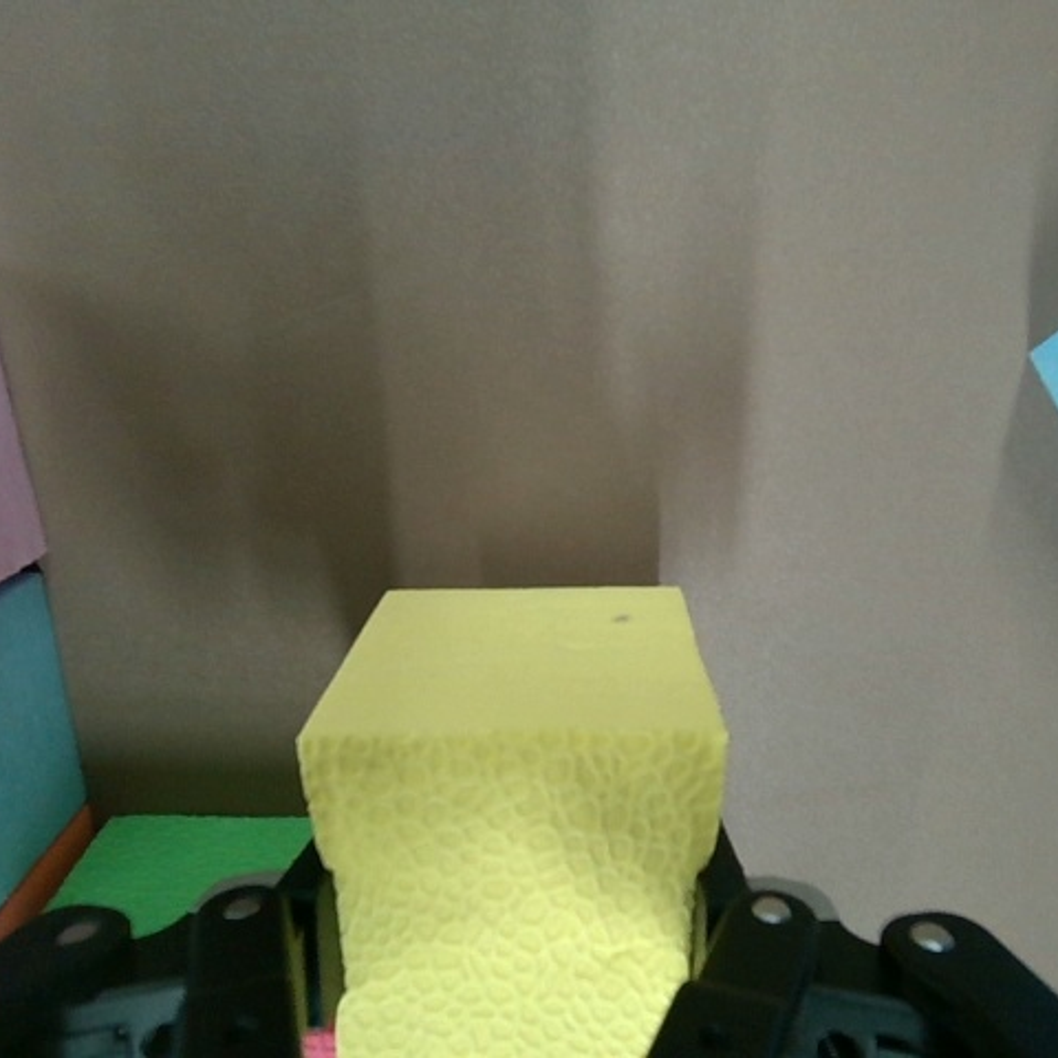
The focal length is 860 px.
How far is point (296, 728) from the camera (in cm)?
20.0
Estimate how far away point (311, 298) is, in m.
0.169
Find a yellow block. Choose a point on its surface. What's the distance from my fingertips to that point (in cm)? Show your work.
Where the fingertips would meet: at (528, 861), depth ≈ 16.4 cm
Yellow block: at (514, 750), depth ≈ 12.0 cm
Forward = object depth - fingertip depth = 12.0 - 16.4 = -4.4 cm
Right of the fingertips ≈ 0.1 cm
Down from the fingertips ≈ -3.3 cm
Straight-line distance = √(forward² + right² + down²) = √((-4.4)² + 0.1² + (-3.3)²) = 5.5 cm
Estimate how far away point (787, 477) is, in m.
0.186
